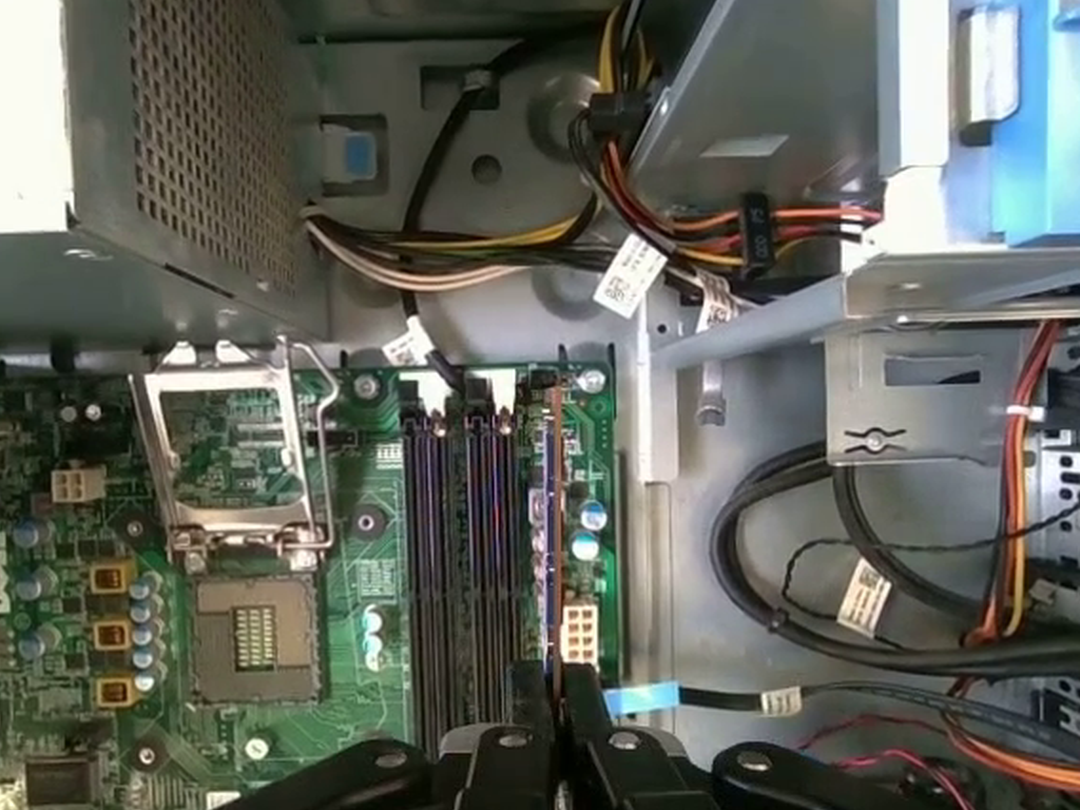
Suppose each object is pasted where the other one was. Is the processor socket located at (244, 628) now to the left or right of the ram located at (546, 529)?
right
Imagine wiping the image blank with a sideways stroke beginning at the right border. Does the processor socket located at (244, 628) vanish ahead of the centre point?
no
